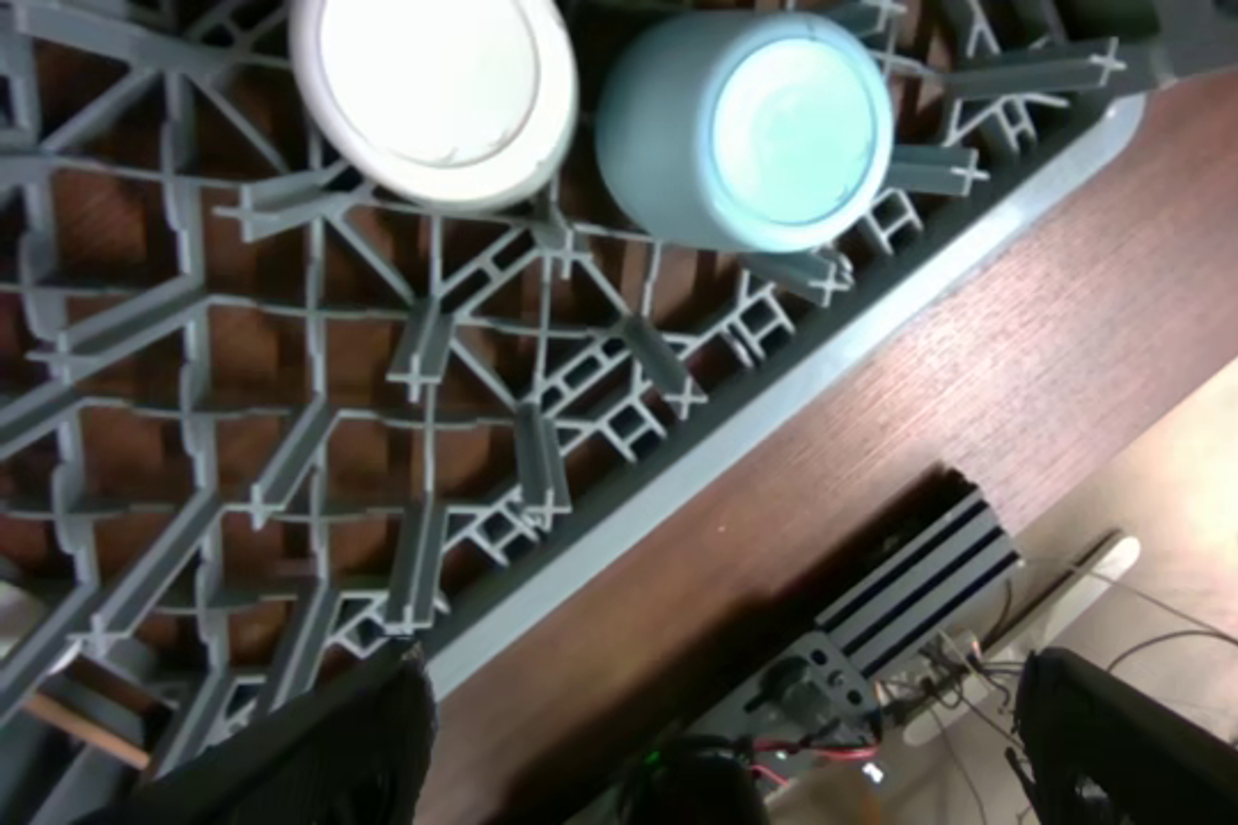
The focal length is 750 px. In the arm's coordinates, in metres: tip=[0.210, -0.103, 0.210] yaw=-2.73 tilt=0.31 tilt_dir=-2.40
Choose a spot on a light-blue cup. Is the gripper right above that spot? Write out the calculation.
Light-blue cup: pixel (746, 101)
Going straight down, the gripper lands at: (574, 338)
Offset right in the image: about 0.036 m
Offset up in the image: about 0.076 m
Image right, in the arm's axes = (cos(yaw), sin(yaw)) = (cos(-2.73), sin(-2.73)) = (-0.916, -0.400)
Image up, in the arm's axes = (-sin(yaw), cos(yaw)) = (0.400, -0.916)
Move = offset right * image right + offset up * image up = 0.036 * (-0.916, -0.400) + 0.076 * (0.400, -0.916) = (-0.003, -0.084) m
Target = tip + move = (0.210, -0.103) + (-0.003, -0.084) = (0.207, -0.187) m
Length of the move = sqrt((-0.003)^2 + (-0.084)^2) = 0.084 m
Lined up (within 0.02 m)? 0.084 >= 0.02, so no
